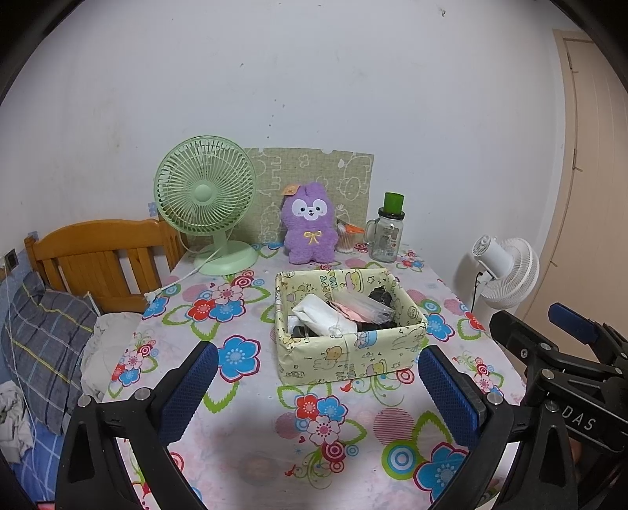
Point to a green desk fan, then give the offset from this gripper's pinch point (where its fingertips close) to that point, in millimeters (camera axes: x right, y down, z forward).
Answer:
(206, 204), offset (-212, -170, 286)

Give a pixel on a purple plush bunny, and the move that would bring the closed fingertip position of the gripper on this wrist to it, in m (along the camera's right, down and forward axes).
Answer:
(309,227), offset (-0.019, -0.151, 0.456)

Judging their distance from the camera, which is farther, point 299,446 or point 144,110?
point 144,110

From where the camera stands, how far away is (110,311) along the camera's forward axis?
0.698 meters

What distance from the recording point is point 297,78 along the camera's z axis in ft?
1.578

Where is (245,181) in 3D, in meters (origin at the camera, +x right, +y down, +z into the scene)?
(-0.141, -0.183, 0.438)

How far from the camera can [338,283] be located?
40.4 cm

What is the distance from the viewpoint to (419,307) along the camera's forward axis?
47.6cm

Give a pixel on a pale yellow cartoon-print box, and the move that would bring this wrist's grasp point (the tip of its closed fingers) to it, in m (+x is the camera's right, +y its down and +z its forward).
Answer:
(348, 351), offset (0.038, 0.056, 0.141)

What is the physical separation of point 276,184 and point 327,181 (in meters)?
0.144

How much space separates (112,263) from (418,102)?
1130 millimetres

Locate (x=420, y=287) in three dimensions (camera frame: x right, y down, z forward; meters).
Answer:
(0.251, 0.032, 0.545)

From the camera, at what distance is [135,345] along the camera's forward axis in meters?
0.325

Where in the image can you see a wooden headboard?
(98, 258)

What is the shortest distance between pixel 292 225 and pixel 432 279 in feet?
1.274

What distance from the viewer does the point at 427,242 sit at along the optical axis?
791 mm

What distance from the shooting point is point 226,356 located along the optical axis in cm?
34.3

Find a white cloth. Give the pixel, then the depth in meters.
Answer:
[322, 318], 0.303 meters

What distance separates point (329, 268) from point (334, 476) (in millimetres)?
471

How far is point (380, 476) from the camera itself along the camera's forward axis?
19.5 centimetres

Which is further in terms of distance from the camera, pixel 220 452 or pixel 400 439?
pixel 400 439

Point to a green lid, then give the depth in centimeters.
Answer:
[394, 203], 57.2 centimeters

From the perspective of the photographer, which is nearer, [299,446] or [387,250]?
[299,446]
